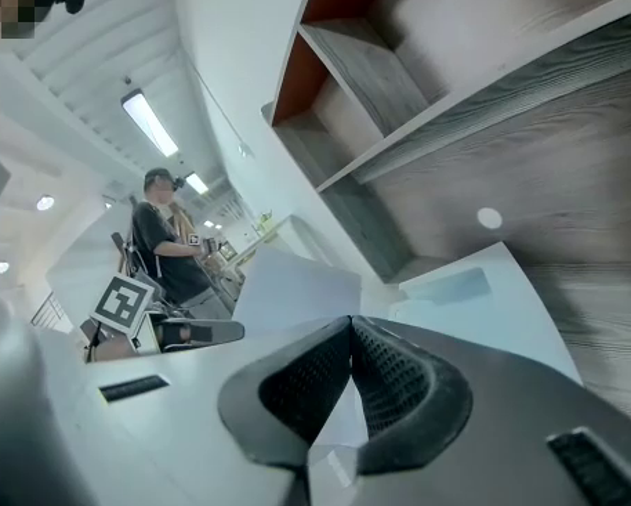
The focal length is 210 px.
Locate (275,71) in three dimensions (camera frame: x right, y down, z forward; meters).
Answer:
(-0.153, -0.564, 0.522)

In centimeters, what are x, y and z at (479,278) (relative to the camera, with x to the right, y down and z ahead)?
(30.9, 6.0, 32.6)

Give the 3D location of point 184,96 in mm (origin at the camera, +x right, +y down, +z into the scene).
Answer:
(-1533, -1628, 1787)

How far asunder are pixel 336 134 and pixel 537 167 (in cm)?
46.5

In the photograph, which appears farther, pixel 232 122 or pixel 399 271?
pixel 232 122

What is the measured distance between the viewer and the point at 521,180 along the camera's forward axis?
20.6 cm

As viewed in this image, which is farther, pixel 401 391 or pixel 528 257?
pixel 528 257

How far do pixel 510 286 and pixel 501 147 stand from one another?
0.213 meters

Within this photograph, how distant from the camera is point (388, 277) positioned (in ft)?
1.962

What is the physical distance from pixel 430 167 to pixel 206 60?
153.7 cm

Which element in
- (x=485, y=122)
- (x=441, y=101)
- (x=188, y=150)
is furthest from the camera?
(x=188, y=150)

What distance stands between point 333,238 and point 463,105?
97.5cm

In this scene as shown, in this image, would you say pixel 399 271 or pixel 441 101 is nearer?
pixel 441 101

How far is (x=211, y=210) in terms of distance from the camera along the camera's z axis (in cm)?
389.9

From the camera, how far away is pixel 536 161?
169 millimetres

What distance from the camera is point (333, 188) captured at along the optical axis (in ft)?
1.757

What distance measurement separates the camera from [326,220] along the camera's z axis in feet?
3.455

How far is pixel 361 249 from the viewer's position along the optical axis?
570mm

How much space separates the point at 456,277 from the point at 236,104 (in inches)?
52.40

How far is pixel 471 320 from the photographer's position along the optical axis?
0.962 ft

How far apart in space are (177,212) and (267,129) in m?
3.939

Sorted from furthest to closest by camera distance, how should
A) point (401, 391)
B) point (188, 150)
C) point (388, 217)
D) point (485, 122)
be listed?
point (188, 150) → point (388, 217) → point (485, 122) → point (401, 391)

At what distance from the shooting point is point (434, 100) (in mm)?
235
